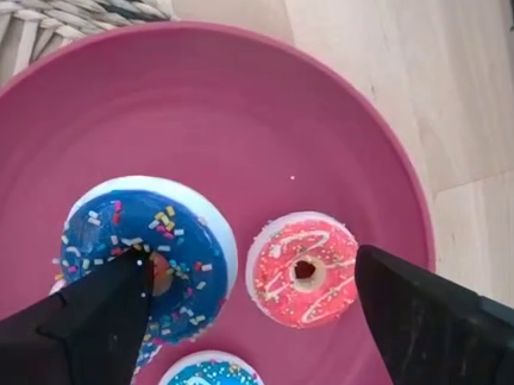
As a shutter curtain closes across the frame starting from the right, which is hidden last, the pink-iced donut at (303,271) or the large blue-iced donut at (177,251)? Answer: The large blue-iced donut
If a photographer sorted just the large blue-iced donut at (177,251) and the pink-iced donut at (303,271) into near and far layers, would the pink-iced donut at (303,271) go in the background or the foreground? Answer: The background
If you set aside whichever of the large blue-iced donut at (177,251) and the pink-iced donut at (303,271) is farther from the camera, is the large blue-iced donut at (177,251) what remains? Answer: Yes
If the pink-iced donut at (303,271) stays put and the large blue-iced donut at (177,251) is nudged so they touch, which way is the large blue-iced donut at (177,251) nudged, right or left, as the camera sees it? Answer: Right
